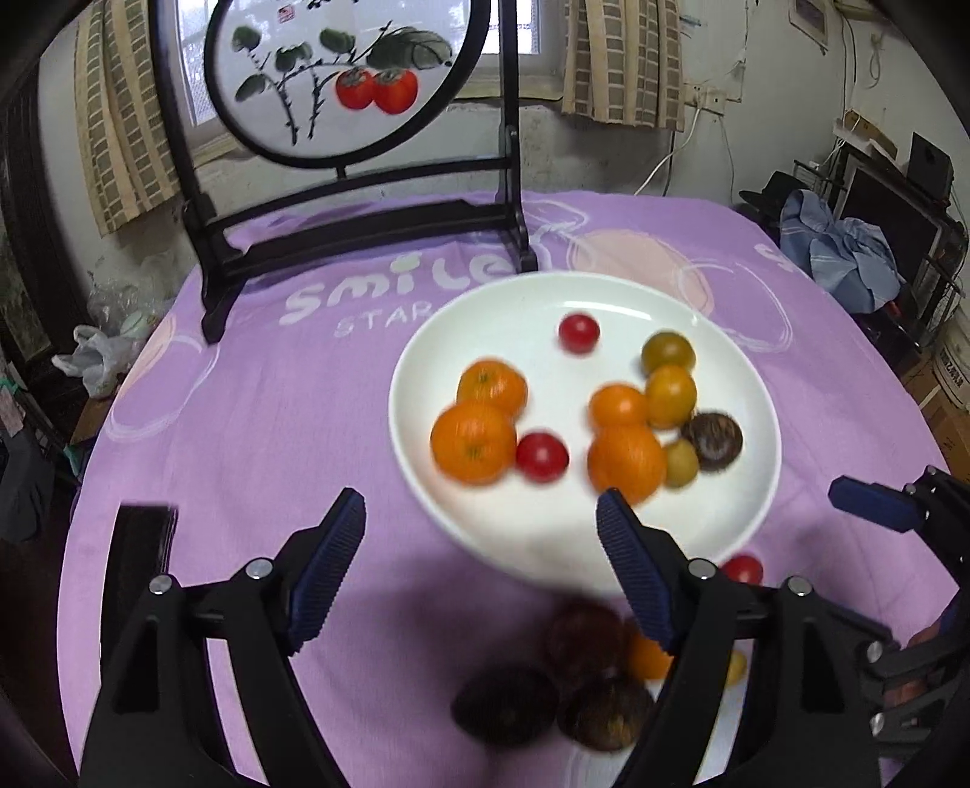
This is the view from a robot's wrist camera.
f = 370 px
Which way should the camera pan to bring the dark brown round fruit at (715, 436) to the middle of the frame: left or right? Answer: Right.
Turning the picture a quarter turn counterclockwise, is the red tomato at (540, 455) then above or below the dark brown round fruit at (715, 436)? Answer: Below.
